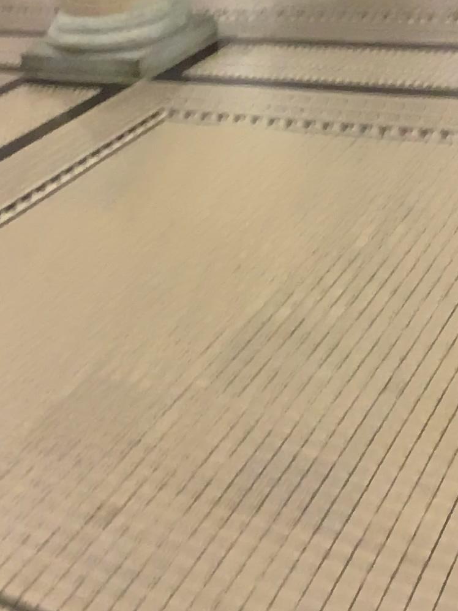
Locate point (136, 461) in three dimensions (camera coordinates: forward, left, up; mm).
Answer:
(2168, 198, -333)

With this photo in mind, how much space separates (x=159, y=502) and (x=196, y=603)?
285 millimetres

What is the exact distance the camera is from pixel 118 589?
73.3 inches

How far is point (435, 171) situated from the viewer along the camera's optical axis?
327 centimetres

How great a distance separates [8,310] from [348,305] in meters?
0.98

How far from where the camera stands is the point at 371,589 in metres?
1.79

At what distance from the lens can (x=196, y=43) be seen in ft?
15.2

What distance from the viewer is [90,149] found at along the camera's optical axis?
386cm

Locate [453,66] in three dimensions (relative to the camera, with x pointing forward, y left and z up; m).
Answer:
(4.13, -0.97, 1.03)

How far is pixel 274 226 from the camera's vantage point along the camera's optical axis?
3041 mm

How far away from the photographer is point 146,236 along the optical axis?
3.13 meters

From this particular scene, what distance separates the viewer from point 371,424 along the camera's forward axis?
217cm

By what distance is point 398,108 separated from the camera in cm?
368

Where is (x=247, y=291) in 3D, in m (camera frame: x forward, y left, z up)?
(2.73, -0.05, 0.04)
